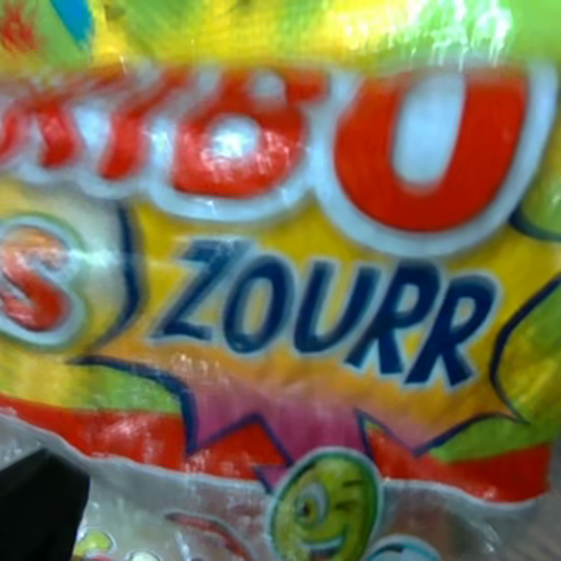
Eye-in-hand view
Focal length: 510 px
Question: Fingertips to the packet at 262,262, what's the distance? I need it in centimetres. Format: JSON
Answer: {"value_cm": 5.2}

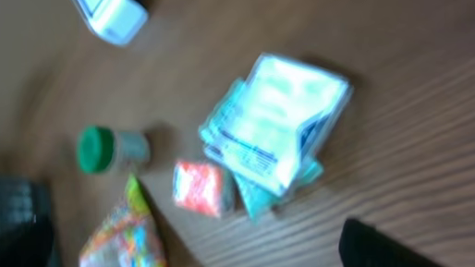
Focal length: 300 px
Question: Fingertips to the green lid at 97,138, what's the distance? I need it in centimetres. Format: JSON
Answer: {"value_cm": 31.9}

